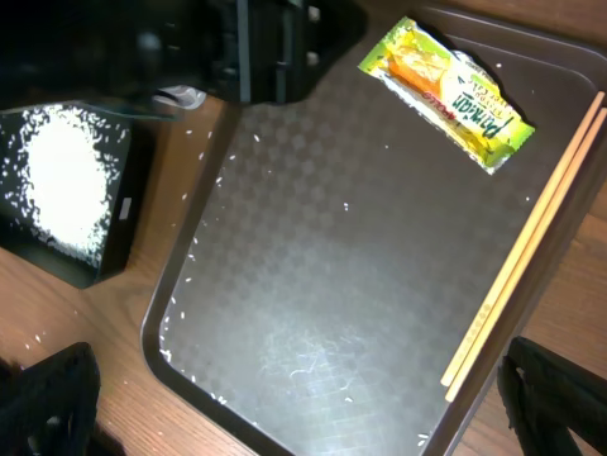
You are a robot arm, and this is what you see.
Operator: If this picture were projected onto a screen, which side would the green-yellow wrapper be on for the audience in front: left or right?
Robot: Right
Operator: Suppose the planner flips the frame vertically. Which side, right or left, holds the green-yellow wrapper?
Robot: Right
